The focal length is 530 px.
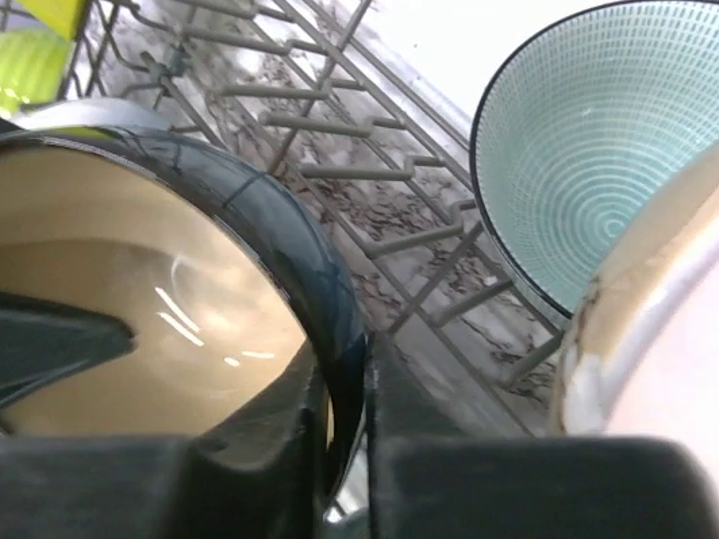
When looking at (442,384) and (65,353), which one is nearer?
(65,353)

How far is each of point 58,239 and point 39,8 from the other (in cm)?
20.0

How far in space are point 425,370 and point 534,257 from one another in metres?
0.15

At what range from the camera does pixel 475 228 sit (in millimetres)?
249

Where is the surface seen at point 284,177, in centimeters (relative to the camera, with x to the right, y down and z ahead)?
(-4.6, -5.6, 32.7)

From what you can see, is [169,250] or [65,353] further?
[169,250]

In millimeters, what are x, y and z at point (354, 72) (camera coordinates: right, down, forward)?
(-2, -108, 290)

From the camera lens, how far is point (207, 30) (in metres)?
0.35

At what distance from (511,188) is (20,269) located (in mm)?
147

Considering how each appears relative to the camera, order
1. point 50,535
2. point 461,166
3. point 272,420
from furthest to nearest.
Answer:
point 461,166 → point 272,420 → point 50,535

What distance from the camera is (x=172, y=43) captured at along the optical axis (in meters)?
0.32

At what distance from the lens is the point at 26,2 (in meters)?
0.29

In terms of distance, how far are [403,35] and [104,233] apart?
183 mm

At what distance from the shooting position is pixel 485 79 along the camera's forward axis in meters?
0.25

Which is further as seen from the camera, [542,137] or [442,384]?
[442,384]

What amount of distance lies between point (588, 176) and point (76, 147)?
15.2 cm

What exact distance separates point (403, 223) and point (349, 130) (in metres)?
0.06

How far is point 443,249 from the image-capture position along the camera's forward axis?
0.27 m

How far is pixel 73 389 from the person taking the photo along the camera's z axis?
17.0cm

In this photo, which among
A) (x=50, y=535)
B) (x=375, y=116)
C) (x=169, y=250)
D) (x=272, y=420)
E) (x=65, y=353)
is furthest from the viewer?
(x=375, y=116)

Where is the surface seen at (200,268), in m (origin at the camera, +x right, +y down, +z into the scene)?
(-0.051, 0.000, 0.172)

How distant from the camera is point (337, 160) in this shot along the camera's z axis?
0.30m

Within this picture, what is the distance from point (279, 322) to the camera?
167 millimetres
